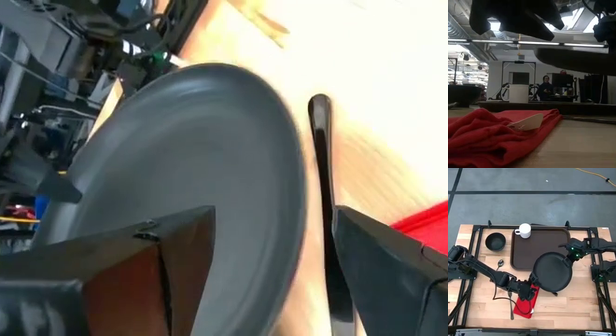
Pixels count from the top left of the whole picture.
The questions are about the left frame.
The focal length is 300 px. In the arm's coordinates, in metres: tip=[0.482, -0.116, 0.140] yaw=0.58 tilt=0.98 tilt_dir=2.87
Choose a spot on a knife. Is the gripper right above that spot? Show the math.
Knife: pixel (320, 140)
Going straight down, the gripper lands at: (402, 246)
Error right in the image ≈ -0.049 m
Error up in the image ≈ 0.092 m
Image right, in the arm's axes = (cos(yaw), sin(yaw)) = (cos(0.58), sin(0.58)) = (0.836, 0.548)
Image up, in the arm's axes = (-sin(yaw), cos(yaw)) = (-0.548, 0.836)
Move = error right · image right + error up · image up = -0.049 · (0.836, 0.548) + 0.092 · (-0.548, 0.836) = (-0.091, 0.050) m
Goal = tip + move = (0.482, -0.116) + (-0.091, 0.050) = (0.391, -0.066) m
Distance to move = √((-0.091)² + 0.050²) = 0.104 m
Lined up (within 0.02 m)? 0.104 ≥ 0.02, so no
